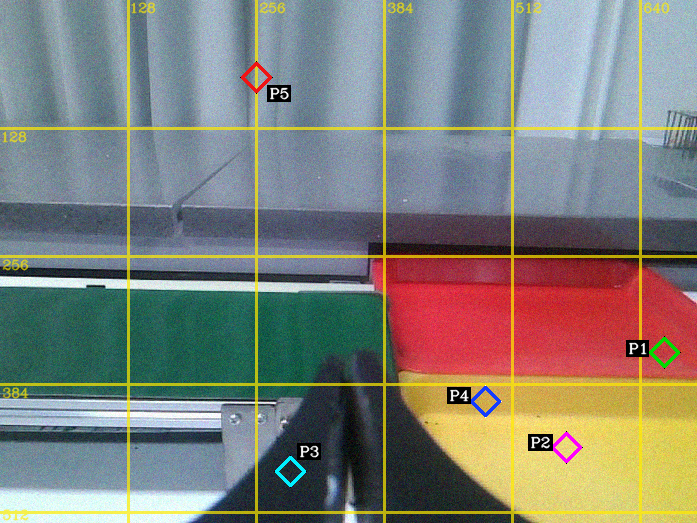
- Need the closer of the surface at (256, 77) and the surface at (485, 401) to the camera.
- The surface at (485, 401).
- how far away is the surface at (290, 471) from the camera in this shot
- Approximately 7.2 centimetres.
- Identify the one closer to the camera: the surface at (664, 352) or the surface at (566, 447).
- The surface at (566, 447).
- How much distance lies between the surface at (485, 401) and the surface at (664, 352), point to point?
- Approximately 21.4 centimetres.
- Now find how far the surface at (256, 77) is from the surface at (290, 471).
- Approximately 123.4 centimetres.
